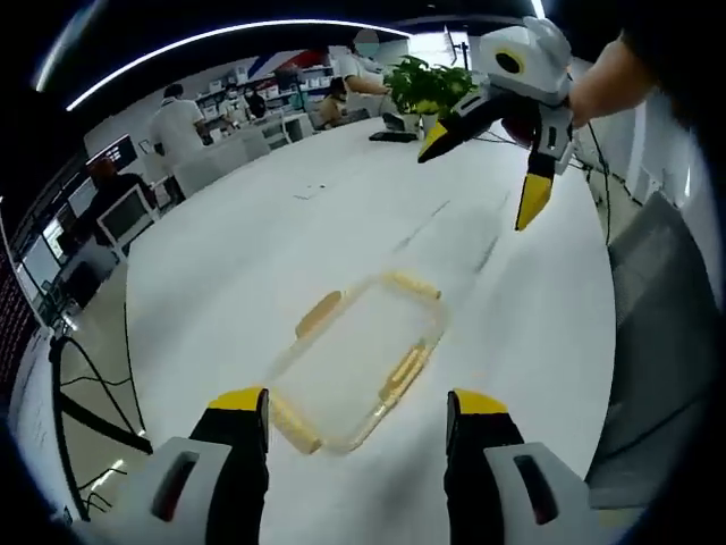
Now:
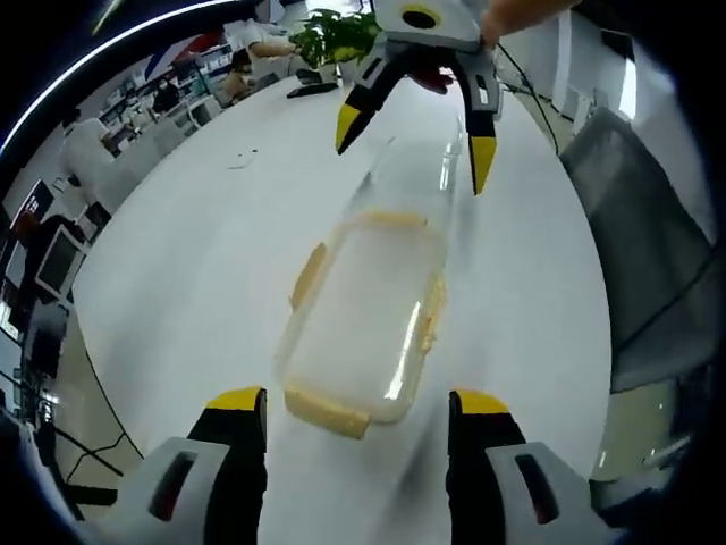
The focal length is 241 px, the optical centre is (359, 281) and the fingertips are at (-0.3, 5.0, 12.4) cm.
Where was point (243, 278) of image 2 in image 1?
[272, 297]
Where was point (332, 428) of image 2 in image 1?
[293, 441]
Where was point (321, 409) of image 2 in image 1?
[289, 423]
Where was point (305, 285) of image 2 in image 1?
[312, 322]
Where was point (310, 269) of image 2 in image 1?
[320, 310]
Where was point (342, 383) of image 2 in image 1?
[315, 409]
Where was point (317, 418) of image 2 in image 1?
[284, 429]
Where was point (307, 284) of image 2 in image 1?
[315, 321]
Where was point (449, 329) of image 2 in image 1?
[417, 396]
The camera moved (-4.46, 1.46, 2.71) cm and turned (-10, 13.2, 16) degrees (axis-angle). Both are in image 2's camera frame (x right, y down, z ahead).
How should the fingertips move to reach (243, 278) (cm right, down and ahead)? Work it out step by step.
In image 1: (272, 297)
Lens distortion: too large to triangulate
Estimated depth ≈ 22.9 cm
Right of the camera ≈ -12.0 cm
Down from the camera ≈ -0.2 cm
From the fingertips = (right, down, depth) - fingertips = (-12.0, -0.2, 22.9) - (-0.3, 5.0, 12.4) = (-11.7, -5.2, 10.5) cm
Between the fingers? no
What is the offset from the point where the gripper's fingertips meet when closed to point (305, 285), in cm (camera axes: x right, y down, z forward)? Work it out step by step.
In image 1: (312, 322)
Lens distortion: small
With the camera's turn undone = (312, 322) rotated by (10, -13.2, -16) degrees = (261, 301)
Disparity in x = 261 - 305 = -44 px
Pixels from centre = 261 - 359 = -98 px
Depth = (focal length × move right - pixels from centre × move ahead) / disparity = (241 × (-4.46) - (-98) × 2.71) / (-44) = (-1074.86 - (-265.58)) / (-44) = -809.28 / (-44) = 18.4 cm
Right of the camera = (x - centre x) × depth / focal length = (305 - 359) × 18.4 / 241 = -4.1 cm
Down from the camera = (y - centre y) × depth / focal length = (285 - 281) × 18.4 / 241 = 0.3 cm
From the fingertips = (right, down, depth) - fingertips = (-4.1, 0.3, 18.4) - (-0.3, 5.0, 12.4) = (-3.8, -4.7, 6.0) cm
Between the fingers? no
